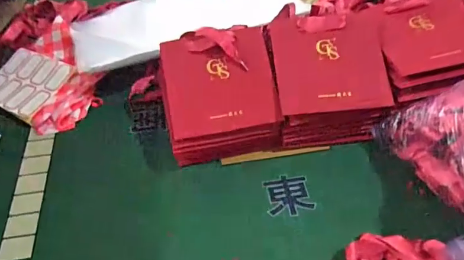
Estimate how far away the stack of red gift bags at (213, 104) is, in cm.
53.6
